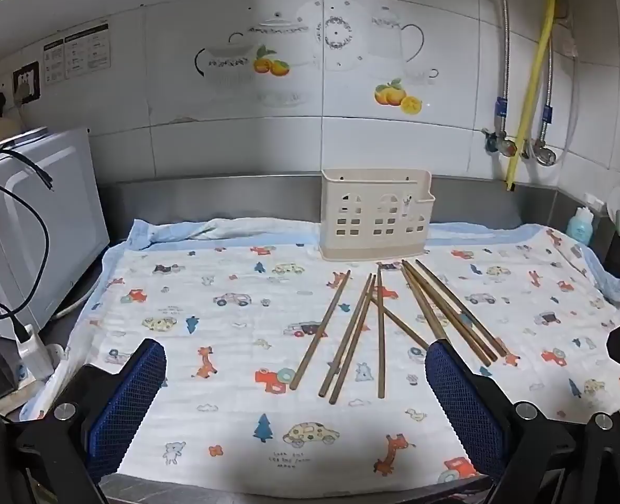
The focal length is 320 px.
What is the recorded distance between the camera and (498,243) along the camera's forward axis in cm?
61.9

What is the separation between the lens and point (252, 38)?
477mm

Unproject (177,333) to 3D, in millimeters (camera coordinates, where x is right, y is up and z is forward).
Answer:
(-167, -104, 377)

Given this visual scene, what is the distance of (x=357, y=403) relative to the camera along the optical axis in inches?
11.97

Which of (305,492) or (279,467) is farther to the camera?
(279,467)

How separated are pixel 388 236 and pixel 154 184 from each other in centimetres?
44.4

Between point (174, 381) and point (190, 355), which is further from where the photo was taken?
point (190, 355)

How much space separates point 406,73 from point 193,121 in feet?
1.364

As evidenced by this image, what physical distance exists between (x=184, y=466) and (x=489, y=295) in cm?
48.1

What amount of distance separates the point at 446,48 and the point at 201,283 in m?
0.634

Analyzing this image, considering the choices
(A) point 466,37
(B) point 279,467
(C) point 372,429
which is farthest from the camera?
(A) point 466,37

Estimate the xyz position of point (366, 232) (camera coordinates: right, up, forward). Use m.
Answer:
(0.093, 0.032, 0.524)

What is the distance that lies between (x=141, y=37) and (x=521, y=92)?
31.51 inches

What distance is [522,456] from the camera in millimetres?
49

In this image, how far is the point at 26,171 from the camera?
0.976 feet

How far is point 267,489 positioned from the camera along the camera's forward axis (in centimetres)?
21.8

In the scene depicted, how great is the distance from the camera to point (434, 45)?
505 millimetres

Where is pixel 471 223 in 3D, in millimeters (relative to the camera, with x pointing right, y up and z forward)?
(375, 66, 682)

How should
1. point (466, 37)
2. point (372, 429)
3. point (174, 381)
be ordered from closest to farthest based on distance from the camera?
point (372, 429) → point (174, 381) → point (466, 37)

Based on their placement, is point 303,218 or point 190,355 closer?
point 190,355

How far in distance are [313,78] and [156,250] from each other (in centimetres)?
42.9

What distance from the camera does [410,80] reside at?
0.540 m

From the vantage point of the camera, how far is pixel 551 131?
59.4 cm
